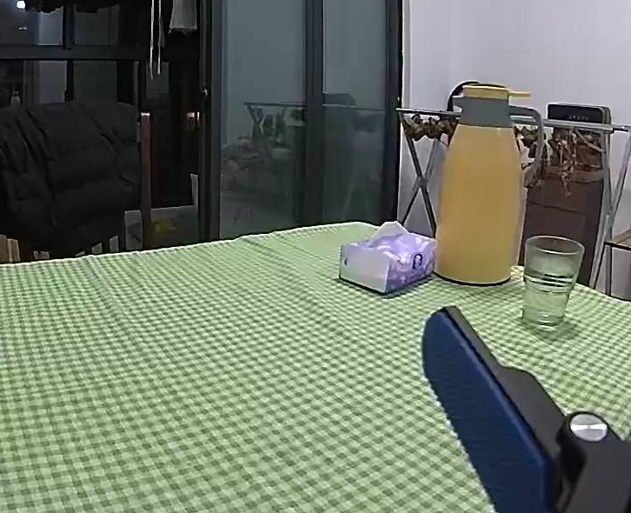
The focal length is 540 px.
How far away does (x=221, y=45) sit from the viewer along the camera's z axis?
2.274 metres

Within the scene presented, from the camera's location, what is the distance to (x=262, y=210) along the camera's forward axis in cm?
269.6

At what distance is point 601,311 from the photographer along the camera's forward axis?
0.712 meters

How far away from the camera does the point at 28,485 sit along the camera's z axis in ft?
1.076

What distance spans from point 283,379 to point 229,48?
212.6cm

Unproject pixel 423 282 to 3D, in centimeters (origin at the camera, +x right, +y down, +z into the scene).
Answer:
(17.0, 4.3, 83.0)

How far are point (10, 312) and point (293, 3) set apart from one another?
7.604ft

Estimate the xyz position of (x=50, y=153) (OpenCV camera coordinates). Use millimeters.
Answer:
(-622, -234, 1137)

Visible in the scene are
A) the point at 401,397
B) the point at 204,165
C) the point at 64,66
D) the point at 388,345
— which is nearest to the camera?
the point at 401,397

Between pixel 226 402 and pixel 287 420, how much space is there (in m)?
0.062

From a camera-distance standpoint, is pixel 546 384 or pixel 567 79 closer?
pixel 546 384

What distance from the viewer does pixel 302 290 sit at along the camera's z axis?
2.550ft

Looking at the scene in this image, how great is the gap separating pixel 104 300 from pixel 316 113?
218.8cm

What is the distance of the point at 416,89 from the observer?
9.970 ft

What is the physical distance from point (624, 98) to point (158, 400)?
8.701 ft

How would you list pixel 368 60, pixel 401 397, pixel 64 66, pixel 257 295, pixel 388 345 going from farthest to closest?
pixel 64 66, pixel 368 60, pixel 257 295, pixel 388 345, pixel 401 397

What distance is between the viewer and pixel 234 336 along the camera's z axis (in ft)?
2.054

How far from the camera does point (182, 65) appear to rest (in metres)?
3.295

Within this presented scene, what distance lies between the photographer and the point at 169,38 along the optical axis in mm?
3215

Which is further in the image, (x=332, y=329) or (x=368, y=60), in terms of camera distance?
(x=368, y=60)

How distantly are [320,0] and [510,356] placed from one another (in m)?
2.417

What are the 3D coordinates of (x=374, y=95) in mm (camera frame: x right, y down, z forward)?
(352, -898, 2940)
